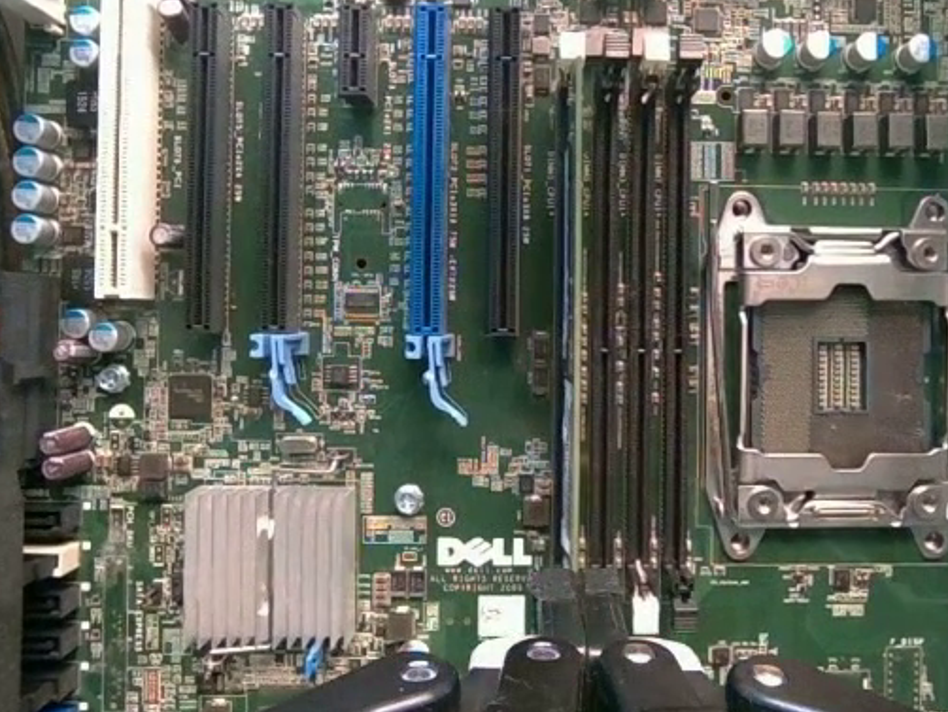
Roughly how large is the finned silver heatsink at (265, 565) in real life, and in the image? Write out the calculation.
True span ≈ 4.5 cm
Endpoints: (186, 565), (355, 565)
Span in the image = 355 - 186 = 169 px
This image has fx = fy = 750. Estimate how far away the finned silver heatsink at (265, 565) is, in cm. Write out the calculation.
Distance from the camera = focal length · true span / span in the image = 750 · 4.5 / 169 = 20.0 cm
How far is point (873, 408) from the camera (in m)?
0.211
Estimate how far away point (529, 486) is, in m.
0.210
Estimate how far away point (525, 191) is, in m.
0.212
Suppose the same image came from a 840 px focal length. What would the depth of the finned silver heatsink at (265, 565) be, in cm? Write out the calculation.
Distance from the camera = focal length · true span / span in the image = 840 · 4.5 / 169 = 22.4 cm
